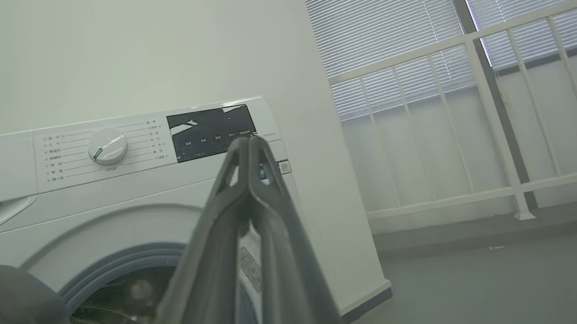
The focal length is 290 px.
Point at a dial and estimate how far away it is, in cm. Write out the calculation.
Position in the image: (108, 145)
Edges: (88, 147), (127, 147)
Size in the image = 127 - 88 = 39 px
Real size ≈ 5.6 cm
Distance = focal length × real size / size in the image = 290 × 5.6 / 39 = 41.6 cm
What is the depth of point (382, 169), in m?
1.901
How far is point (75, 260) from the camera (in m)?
0.409
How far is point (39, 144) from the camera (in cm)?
42.1
